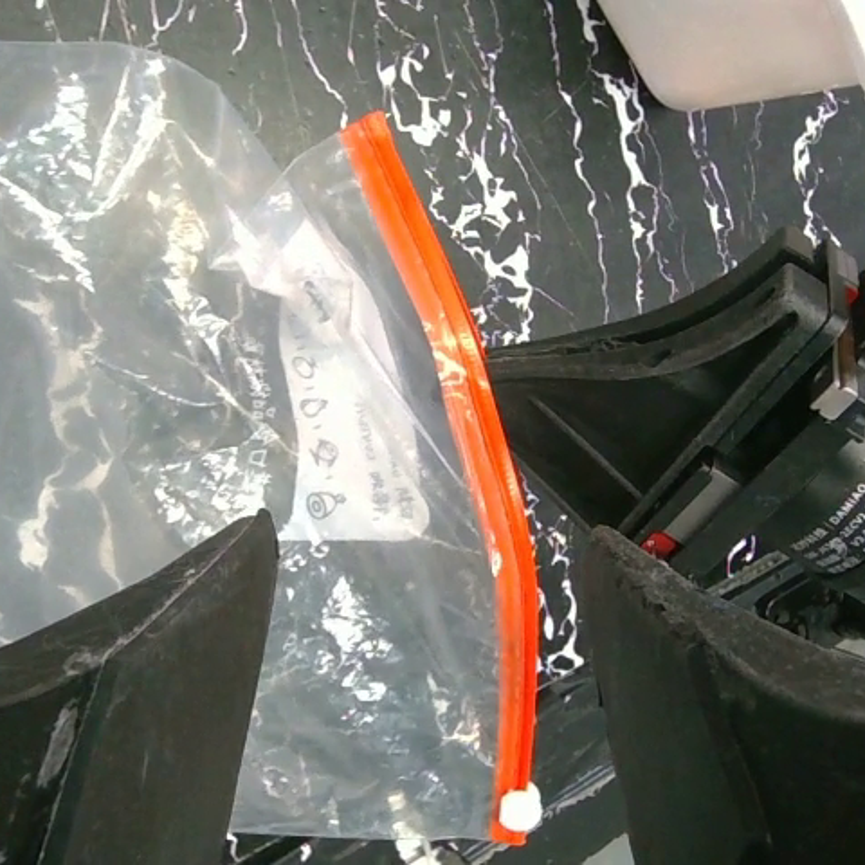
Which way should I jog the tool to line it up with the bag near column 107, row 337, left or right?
Left.
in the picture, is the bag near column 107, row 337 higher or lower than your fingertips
Higher.
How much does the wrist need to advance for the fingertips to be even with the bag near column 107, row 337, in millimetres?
150 millimetres.
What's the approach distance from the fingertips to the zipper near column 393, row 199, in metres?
0.102 metres.
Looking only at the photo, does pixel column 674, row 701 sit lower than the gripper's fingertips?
Yes.
